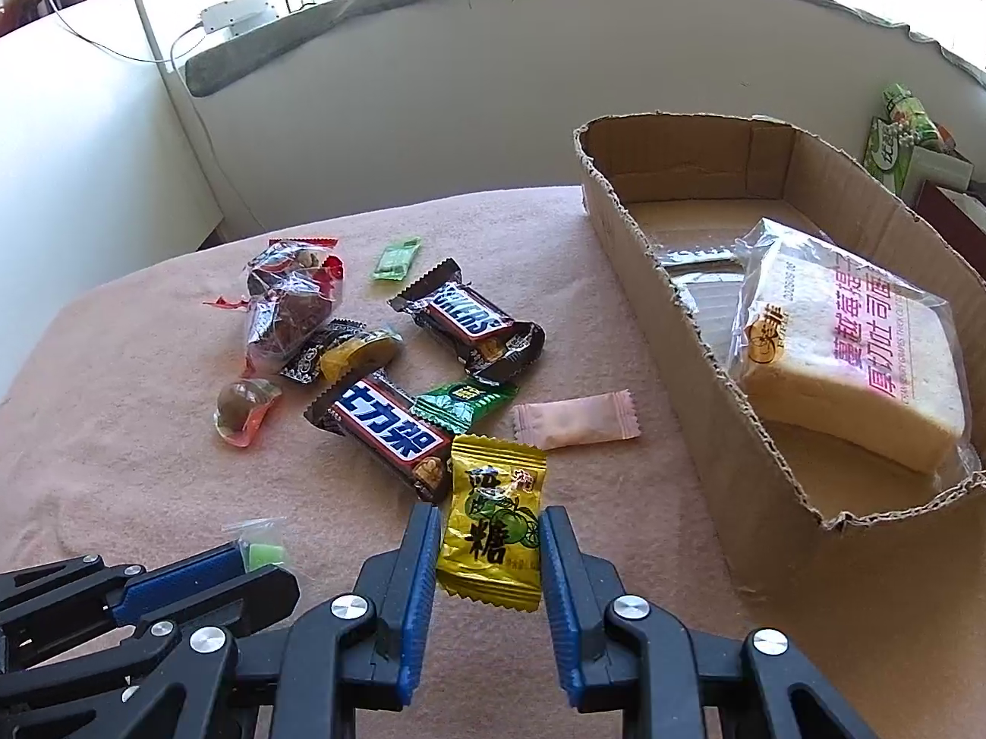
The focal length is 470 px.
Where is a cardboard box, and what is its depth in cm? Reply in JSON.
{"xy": [798, 501], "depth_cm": 8.5}
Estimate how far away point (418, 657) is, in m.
0.077
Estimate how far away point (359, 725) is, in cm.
12.1
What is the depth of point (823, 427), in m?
0.143
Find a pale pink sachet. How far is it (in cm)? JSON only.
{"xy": [609, 416], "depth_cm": 18.1}
